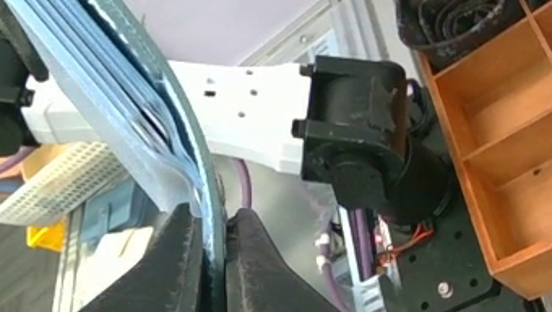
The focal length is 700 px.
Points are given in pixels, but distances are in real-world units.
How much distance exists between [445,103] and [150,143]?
429 millimetres

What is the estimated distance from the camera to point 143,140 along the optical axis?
13.9 cm

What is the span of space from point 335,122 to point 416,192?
9.3cm

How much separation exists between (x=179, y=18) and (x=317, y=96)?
380mm

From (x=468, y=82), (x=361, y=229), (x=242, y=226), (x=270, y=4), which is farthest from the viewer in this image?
(x=270, y=4)

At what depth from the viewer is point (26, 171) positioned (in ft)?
3.08

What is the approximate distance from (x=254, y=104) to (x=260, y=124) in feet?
0.05

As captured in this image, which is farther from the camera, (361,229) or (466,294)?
(361,229)

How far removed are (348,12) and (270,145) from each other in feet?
1.07

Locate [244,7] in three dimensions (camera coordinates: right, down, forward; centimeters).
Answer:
(-3.7, -17.0, 79.9)

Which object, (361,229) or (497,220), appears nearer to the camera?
(497,220)

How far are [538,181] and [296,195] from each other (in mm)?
241

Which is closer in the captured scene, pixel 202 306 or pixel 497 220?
pixel 202 306

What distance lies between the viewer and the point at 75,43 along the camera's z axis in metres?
0.14

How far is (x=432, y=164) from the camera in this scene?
20.42 inches

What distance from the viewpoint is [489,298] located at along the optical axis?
1.583 ft

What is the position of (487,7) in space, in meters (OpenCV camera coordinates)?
(0.157, -0.111, 0.531)

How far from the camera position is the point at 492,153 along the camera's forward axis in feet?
1.60

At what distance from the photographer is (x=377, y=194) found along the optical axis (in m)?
0.48

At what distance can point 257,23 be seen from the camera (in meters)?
0.82

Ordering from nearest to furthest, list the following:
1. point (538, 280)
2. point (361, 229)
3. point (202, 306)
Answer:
1. point (202, 306)
2. point (538, 280)
3. point (361, 229)

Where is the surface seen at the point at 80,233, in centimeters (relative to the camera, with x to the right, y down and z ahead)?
(-26.3, 10.3, 93.0)

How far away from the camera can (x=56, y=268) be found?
2825mm
